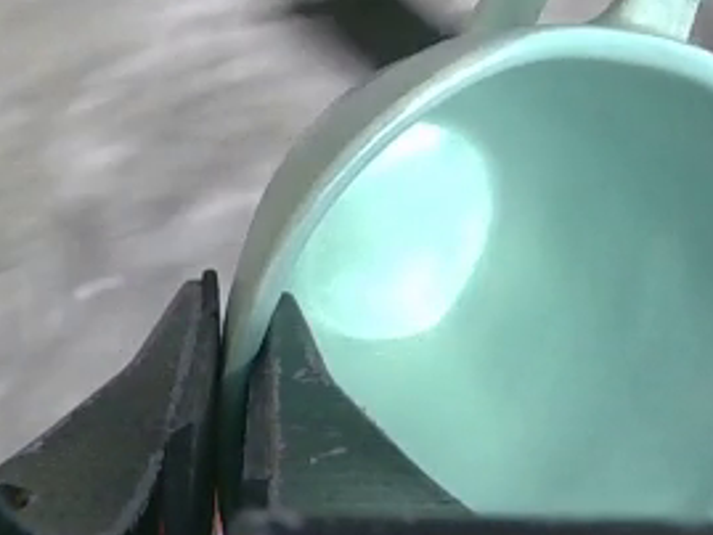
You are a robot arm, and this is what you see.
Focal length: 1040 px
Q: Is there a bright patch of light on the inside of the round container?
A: Yes, there is a bright patch of light on its inner wall.
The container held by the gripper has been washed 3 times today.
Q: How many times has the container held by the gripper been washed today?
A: It has been washed 3 times today.
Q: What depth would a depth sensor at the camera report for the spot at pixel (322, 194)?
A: Maybe 11.6 cm.
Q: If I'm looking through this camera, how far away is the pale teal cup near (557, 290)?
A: It's roughly 17.4 cm from the lens.
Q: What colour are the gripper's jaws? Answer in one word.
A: Black
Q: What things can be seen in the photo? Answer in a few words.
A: Teal cup, gripper jaws, grey surface, dark blurry object
